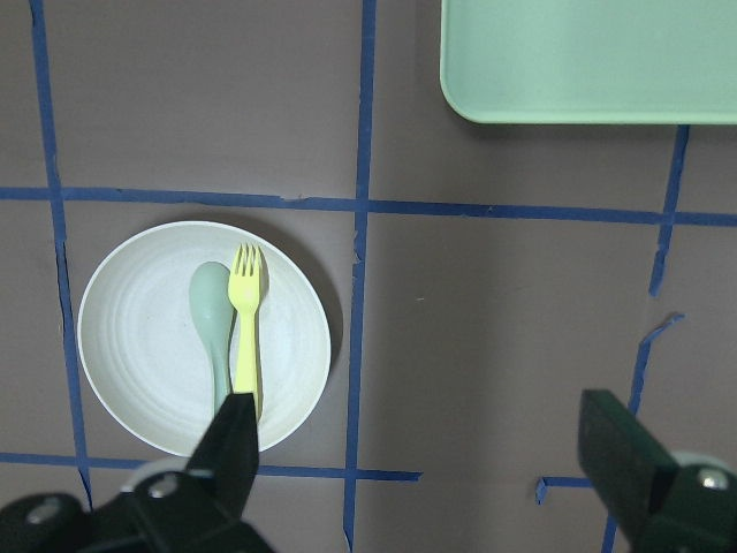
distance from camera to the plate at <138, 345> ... 44.2 centimeters
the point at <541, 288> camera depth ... 43.0 centimeters
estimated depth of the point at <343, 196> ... 41.5 centimeters
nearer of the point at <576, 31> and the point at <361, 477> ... the point at <576, 31>
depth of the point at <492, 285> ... 43.0 centimeters
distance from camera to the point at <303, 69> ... 39.2 centimeters
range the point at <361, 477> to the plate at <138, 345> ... 22.0 centimeters
